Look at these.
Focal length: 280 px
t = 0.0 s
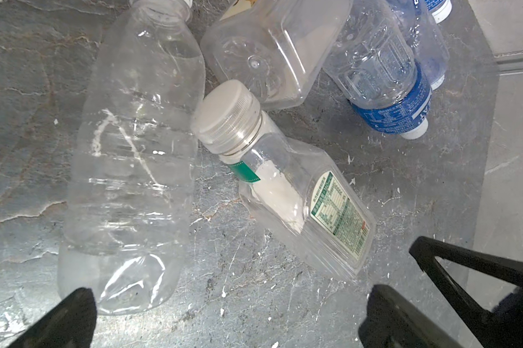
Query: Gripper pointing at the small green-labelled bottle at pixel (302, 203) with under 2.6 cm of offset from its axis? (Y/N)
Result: N
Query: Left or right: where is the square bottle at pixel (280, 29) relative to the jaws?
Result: right
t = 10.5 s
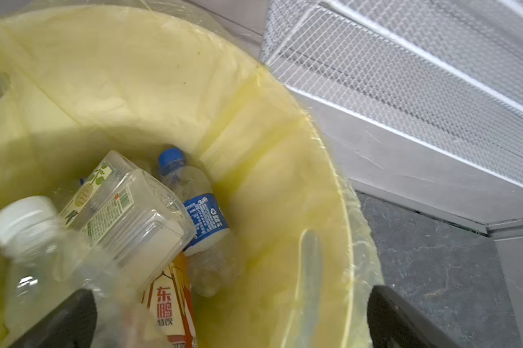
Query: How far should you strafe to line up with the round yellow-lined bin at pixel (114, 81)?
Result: left: 9.7 cm
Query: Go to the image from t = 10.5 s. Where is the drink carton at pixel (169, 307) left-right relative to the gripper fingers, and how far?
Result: left: 5.0 cm
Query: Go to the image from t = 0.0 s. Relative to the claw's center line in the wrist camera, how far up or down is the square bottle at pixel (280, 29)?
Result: up: 7.2 cm
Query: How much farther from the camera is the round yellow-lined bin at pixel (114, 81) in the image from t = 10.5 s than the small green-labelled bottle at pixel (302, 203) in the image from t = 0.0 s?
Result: 6.3 cm
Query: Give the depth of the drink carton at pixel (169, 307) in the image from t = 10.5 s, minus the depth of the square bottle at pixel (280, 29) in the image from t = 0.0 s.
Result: 7.5 cm
